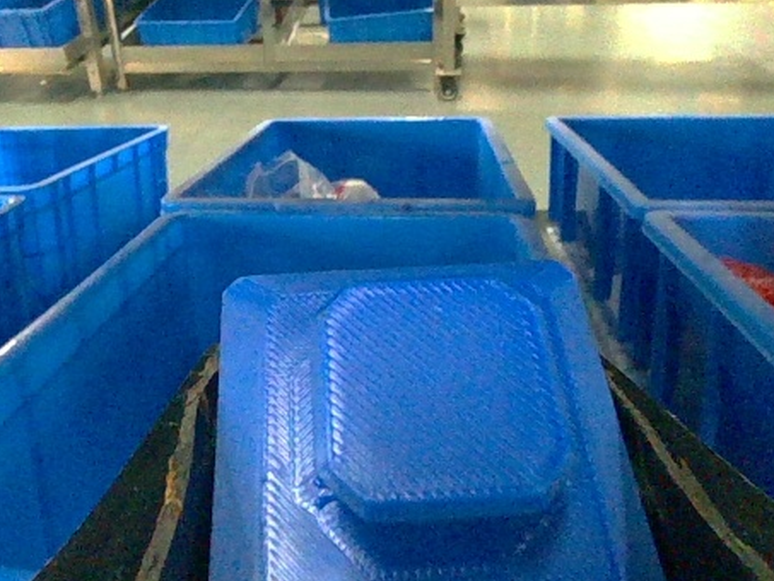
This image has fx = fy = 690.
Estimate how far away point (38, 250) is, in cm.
73.1
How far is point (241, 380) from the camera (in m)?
0.073
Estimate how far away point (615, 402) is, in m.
0.074
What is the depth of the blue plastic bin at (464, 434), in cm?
6.9
